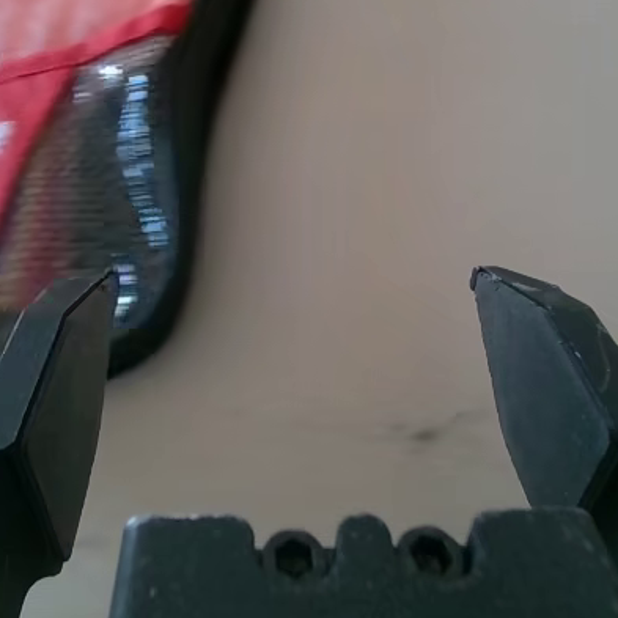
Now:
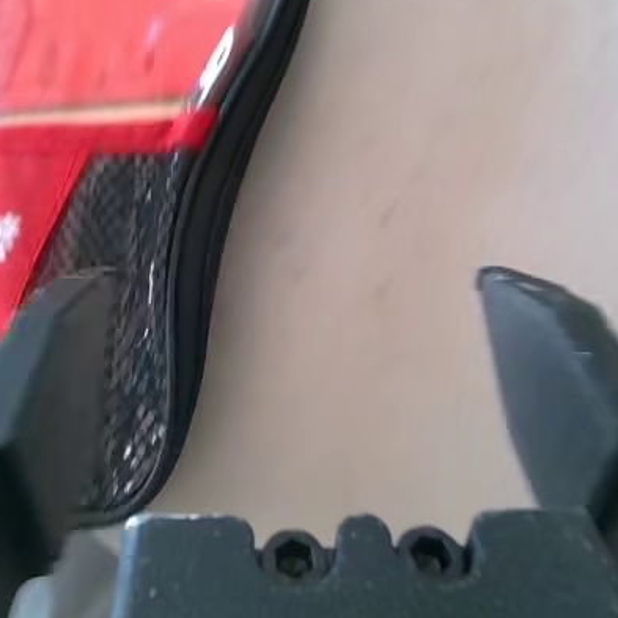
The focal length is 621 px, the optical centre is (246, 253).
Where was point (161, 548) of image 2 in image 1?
on the gripper
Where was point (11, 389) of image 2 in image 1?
on the gripper
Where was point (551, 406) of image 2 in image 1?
on the gripper
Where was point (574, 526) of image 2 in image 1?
on the gripper
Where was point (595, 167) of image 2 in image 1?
out of view
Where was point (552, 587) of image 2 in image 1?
on the gripper
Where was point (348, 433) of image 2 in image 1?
out of view
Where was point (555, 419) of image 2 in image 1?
on the gripper
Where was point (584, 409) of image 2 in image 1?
on the gripper
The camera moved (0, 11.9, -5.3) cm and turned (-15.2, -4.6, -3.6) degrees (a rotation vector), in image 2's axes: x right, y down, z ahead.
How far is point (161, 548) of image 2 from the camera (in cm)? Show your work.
Match in image 1: it moves with the camera, so can't triangulate
Depth ≈ 6.1 cm
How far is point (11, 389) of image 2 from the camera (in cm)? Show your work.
Match in image 1: it moves with the camera, so can't triangulate
Depth ≈ 8.4 cm
